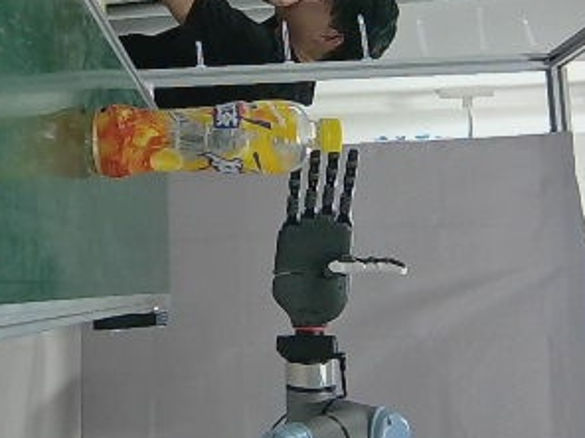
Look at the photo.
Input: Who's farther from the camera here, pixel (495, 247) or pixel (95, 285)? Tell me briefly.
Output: Probably pixel (495, 247).
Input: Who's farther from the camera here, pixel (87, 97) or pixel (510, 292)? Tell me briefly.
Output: Probably pixel (510, 292).
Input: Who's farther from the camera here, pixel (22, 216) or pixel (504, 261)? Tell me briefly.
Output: Probably pixel (504, 261).
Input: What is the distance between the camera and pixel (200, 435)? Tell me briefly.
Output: The depth is 1.67m.
